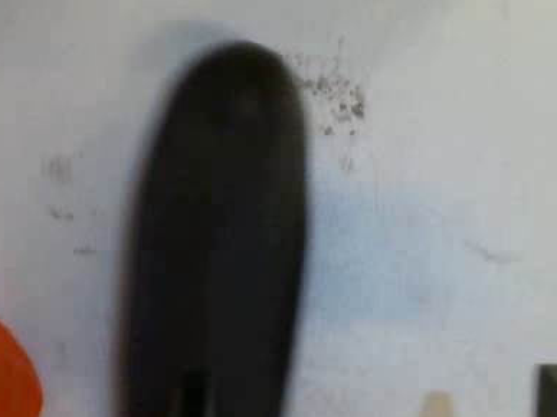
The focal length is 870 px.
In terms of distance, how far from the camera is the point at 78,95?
0.263m

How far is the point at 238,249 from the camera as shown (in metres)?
0.242

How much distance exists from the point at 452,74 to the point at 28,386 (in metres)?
0.155

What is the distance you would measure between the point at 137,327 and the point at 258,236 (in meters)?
0.043

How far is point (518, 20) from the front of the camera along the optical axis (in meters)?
0.275

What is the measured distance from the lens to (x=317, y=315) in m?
0.255

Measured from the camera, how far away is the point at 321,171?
0.263 metres

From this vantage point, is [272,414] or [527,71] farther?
[527,71]

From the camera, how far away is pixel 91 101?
10.34 inches

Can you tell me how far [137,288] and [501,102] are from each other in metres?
0.122

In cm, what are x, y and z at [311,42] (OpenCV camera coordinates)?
(1.0, -5.1, 27.0)

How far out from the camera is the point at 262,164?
24.8cm

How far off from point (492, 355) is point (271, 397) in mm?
65

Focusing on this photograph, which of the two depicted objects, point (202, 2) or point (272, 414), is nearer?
point (272, 414)

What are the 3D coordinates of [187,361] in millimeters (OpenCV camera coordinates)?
(-25, 42, 236)

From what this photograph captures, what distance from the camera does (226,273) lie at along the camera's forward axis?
0.240 metres

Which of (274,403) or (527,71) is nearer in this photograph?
(274,403)

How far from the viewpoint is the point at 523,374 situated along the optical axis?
0.838 feet

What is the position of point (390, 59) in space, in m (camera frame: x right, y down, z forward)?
(0.034, -0.045, 0.271)

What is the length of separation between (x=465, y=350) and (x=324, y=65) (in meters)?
0.095

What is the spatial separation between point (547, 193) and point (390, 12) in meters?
0.072
